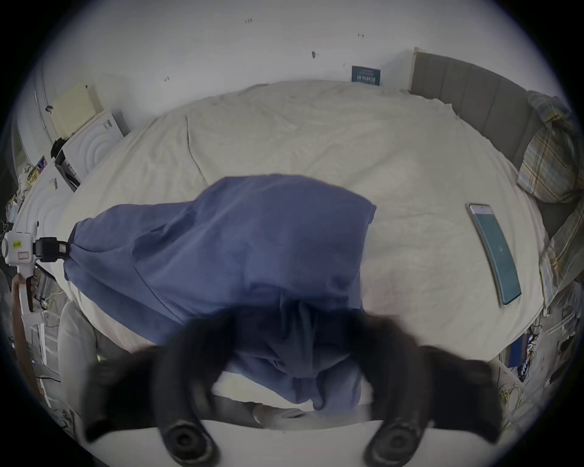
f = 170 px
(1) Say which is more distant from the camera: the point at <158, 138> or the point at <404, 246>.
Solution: the point at <158, 138>
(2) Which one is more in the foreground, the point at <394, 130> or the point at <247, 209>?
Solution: the point at <247, 209>
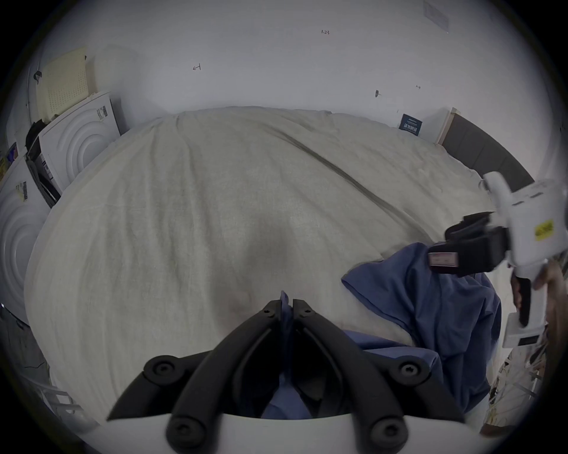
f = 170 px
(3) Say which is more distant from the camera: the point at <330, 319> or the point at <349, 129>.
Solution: the point at <349, 129>
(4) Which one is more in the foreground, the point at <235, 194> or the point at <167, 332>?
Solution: the point at <167, 332>
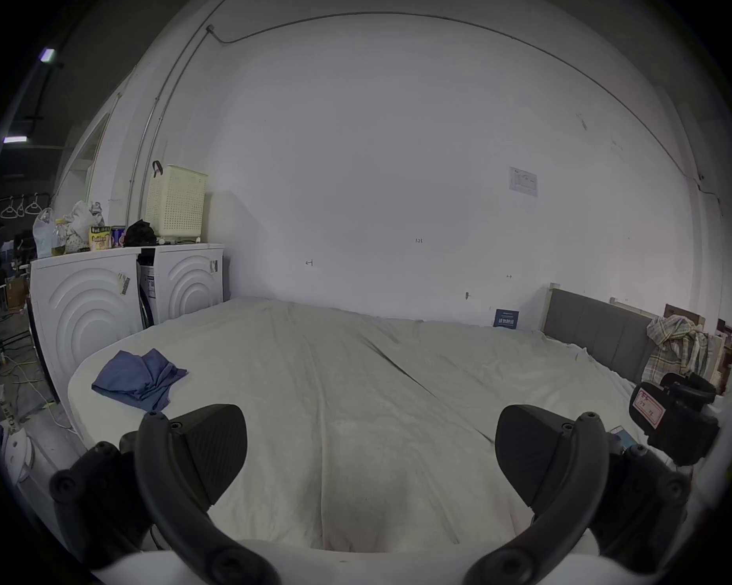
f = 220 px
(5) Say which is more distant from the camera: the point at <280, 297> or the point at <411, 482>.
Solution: the point at <280, 297>
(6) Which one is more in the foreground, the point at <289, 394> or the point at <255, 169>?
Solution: the point at <289, 394>
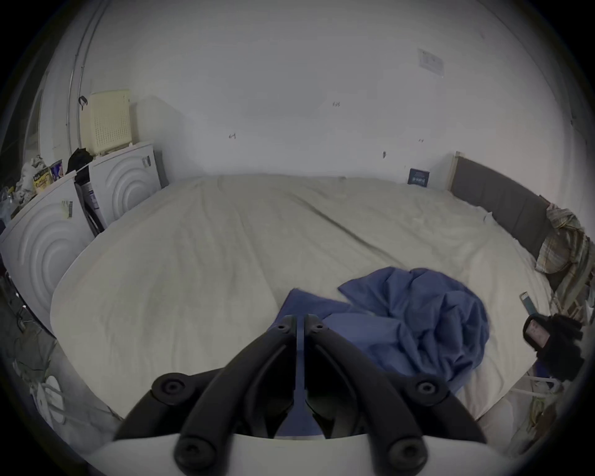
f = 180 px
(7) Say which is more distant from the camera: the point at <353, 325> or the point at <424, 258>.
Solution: the point at <424, 258>
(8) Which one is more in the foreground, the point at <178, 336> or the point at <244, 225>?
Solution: the point at <178, 336>
